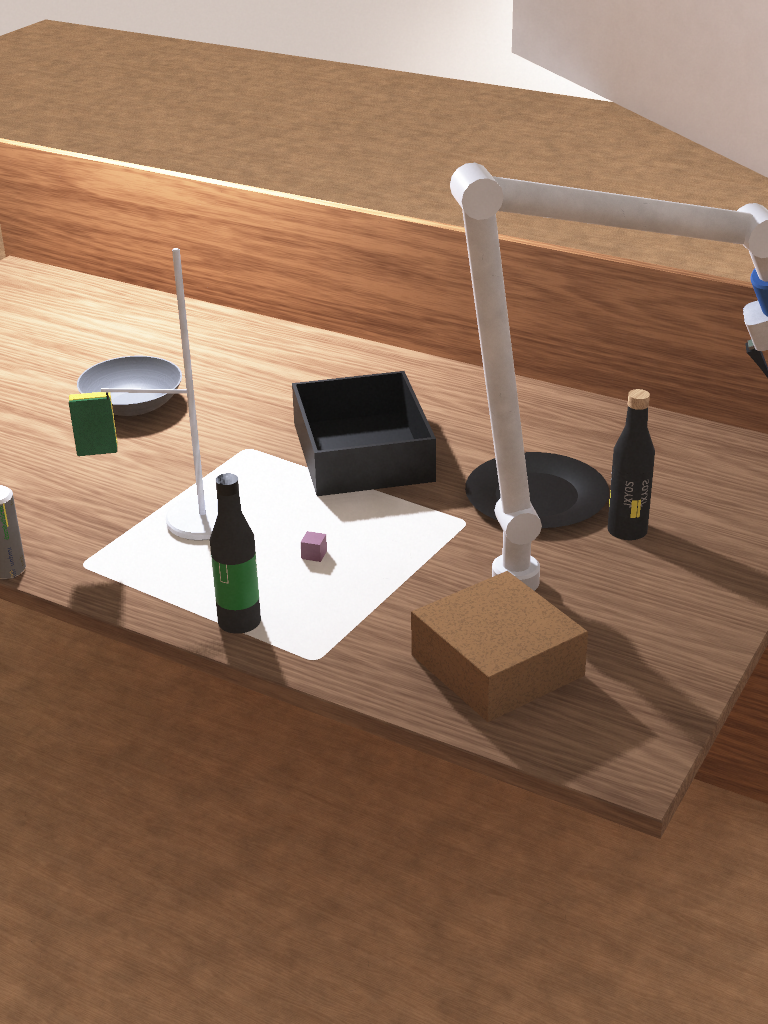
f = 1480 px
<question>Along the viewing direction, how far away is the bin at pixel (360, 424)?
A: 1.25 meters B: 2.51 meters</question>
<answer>B</answer>
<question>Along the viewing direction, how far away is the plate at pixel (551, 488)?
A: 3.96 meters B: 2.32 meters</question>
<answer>B</answer>
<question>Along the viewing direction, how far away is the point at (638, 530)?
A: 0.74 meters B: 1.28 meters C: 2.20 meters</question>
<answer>C</answer>
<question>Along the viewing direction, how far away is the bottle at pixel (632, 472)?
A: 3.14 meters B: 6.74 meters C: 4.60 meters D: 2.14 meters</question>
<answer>D</answer>
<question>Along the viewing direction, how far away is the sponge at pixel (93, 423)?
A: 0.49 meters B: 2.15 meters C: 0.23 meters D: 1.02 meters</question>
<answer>B</answer>
